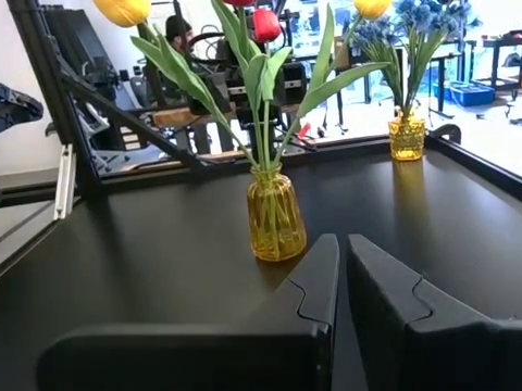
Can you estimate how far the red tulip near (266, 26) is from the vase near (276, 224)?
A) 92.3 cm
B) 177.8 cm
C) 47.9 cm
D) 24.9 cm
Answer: D
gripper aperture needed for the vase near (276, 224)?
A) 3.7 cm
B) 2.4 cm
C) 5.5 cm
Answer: C
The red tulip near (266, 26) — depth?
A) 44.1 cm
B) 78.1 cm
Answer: A
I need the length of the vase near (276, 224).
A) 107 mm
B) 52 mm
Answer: A
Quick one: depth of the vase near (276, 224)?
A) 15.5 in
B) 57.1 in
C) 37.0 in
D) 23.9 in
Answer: A
